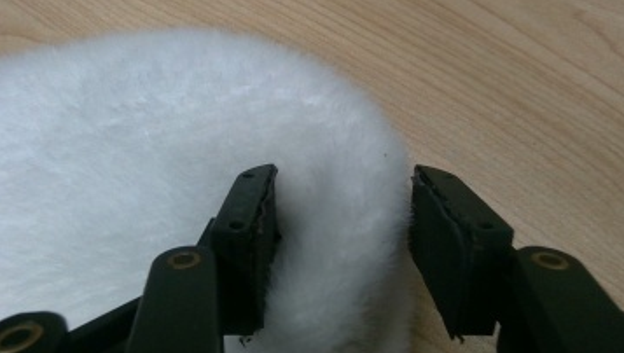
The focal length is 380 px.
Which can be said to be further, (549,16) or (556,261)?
(549,16)

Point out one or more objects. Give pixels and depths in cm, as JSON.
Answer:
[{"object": "beanie", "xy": [117, 163], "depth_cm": 10.8}]

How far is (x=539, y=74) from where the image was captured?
123mm

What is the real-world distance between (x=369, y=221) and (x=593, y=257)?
7.3 centimetres

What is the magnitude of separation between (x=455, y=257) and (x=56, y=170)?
10.9 cm

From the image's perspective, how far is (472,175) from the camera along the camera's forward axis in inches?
4.72

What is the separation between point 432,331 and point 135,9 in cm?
15.0

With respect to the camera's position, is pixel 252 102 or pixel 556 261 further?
pixel 252 102

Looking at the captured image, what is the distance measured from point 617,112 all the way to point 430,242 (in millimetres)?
86

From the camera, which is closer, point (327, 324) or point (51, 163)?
point (327, 324)

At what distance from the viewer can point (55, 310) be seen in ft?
0.340

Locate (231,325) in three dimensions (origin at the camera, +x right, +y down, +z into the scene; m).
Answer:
(-0.016, 0.029, 0.075)

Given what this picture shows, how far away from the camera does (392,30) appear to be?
0.424ft

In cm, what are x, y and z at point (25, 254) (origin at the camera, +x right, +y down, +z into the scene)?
(-9.3, 2.5, 12.2)

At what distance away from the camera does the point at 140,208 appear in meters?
0.104

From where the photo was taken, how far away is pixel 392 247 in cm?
9.4

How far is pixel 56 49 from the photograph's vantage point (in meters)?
0.139

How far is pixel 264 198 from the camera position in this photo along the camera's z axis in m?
0.084
